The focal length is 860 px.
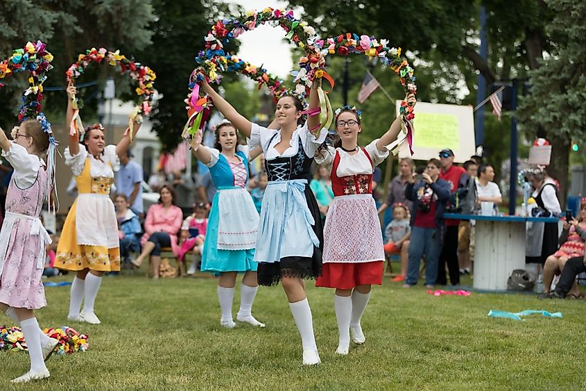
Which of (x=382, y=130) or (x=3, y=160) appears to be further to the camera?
(x=382, y=130)

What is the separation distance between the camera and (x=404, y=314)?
8.93 m

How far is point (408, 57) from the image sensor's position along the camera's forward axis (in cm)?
1769

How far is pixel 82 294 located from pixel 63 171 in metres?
10.00

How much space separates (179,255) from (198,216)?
77 cm

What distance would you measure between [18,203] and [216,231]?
2654mm

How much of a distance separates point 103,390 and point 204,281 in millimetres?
7748

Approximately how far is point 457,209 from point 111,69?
651 centimetres

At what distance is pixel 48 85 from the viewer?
15.4 metres

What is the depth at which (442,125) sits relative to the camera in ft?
44.4

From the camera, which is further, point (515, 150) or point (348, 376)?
point (515, 150)

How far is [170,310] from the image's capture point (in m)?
9.47

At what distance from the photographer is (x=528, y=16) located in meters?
16.7

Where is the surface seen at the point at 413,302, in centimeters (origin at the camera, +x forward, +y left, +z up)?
(996, -140, -124)

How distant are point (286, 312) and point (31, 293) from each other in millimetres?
3923

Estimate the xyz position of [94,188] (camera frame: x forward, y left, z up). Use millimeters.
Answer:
(8727, 2021, 71)

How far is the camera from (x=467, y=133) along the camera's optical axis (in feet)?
45.0

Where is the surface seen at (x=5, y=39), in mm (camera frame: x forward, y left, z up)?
(11656, 3908, 2124)

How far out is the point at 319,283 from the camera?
6883 mm

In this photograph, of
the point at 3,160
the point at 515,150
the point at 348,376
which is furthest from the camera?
the point at 515,150

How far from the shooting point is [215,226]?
8.39 metres

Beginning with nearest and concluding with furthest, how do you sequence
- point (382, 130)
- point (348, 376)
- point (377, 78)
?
point (348, 376)
point (377, 78)
point (382, 130)

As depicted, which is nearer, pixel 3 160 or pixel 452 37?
pixel 3 160
